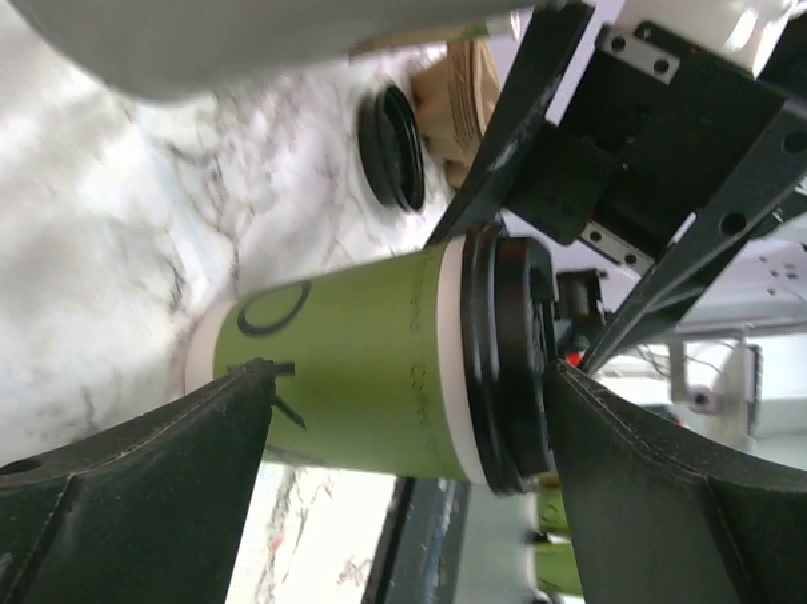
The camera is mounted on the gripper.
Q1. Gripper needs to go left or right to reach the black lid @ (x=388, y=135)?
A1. left

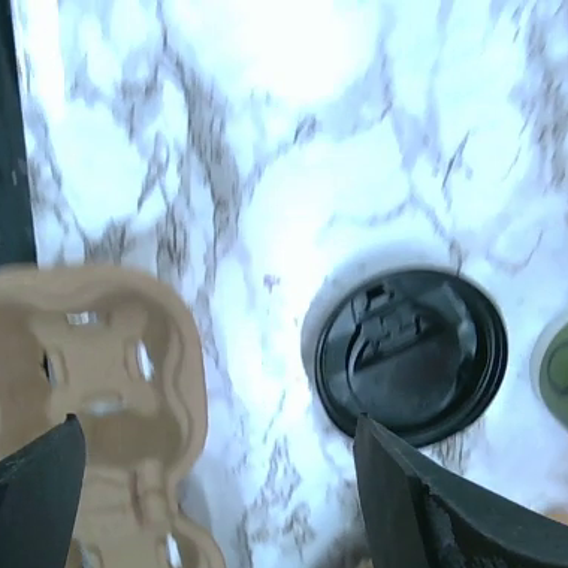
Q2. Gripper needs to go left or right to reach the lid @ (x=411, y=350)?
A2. right

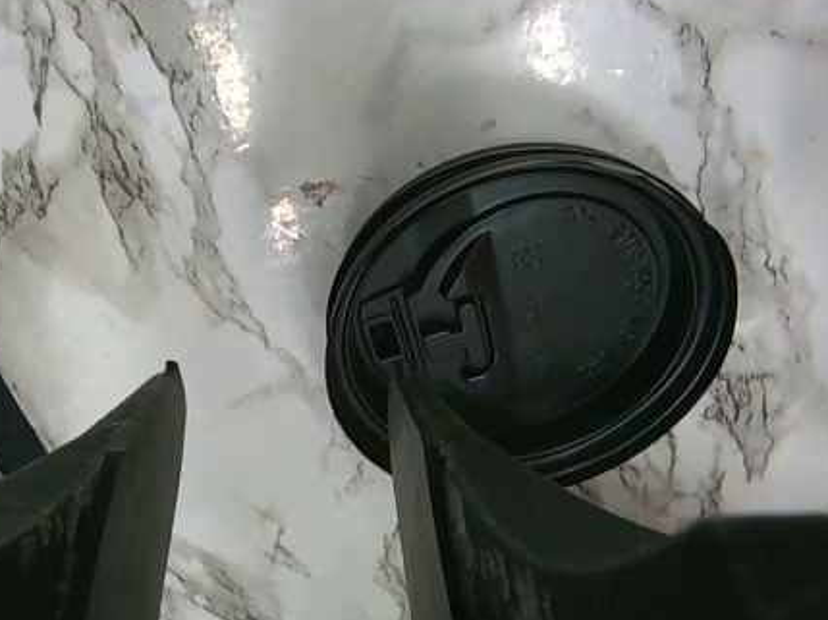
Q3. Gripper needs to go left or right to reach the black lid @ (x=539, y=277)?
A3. right

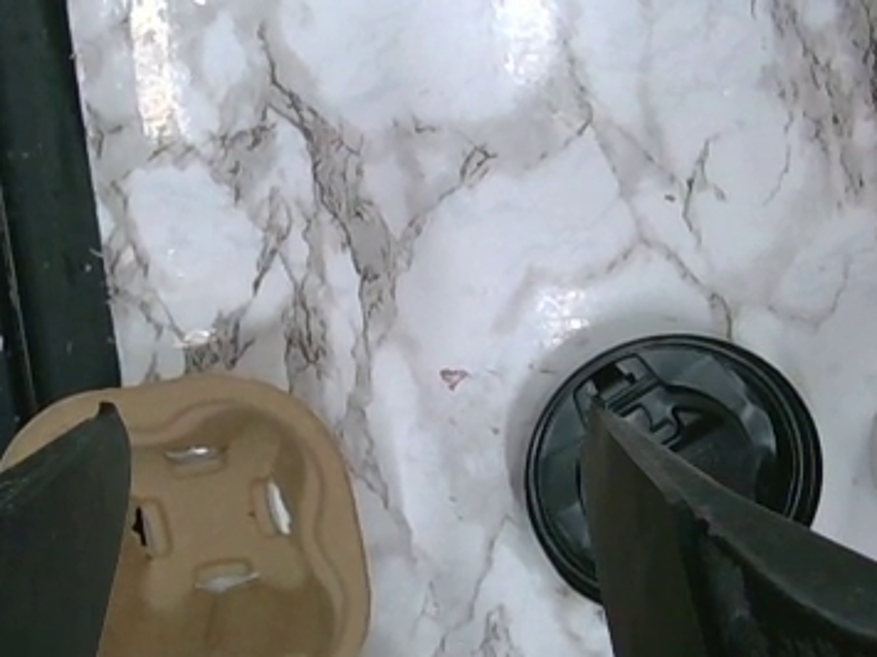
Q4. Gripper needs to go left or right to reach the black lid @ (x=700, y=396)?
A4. right

